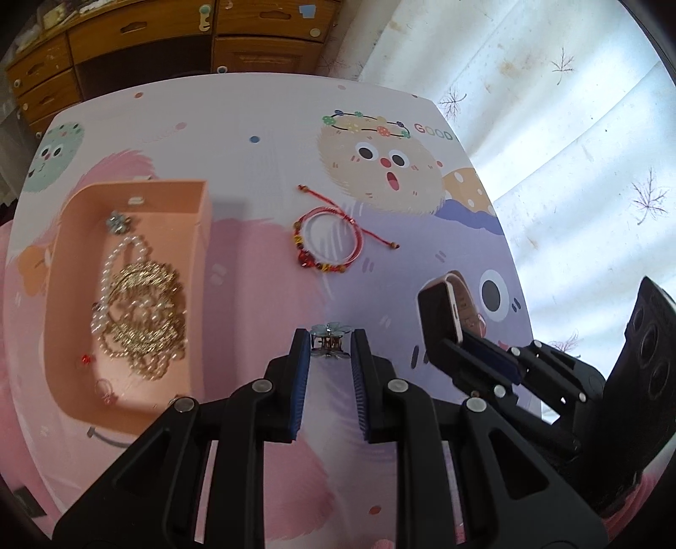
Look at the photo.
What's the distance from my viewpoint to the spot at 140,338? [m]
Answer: Around 0.15 m
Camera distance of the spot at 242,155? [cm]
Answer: Around 24 cm
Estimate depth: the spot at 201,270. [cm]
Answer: Around 18 cm
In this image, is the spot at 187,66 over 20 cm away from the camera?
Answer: Yes
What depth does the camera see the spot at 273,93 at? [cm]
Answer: Around 28 cm
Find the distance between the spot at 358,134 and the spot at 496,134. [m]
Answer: Around 0.23 m
